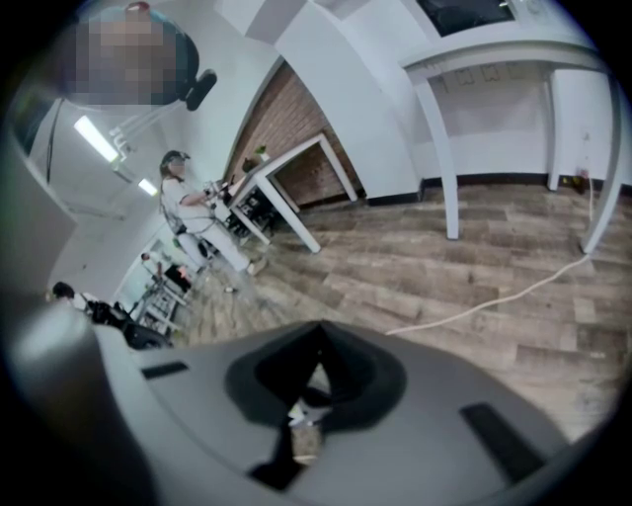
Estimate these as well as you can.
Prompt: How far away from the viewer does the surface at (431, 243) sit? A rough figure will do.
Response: 26 inches, roughly.

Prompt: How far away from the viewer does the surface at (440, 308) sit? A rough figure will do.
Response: 18 inches, roughly.

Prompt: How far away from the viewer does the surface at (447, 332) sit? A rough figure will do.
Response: 15 inches, roughly.

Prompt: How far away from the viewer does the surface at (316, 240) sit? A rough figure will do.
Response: 53 inches, roughly.

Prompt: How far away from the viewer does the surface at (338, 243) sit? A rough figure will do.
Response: 44 inches, roughly.

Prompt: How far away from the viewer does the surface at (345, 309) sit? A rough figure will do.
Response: 27 inches, roughly.

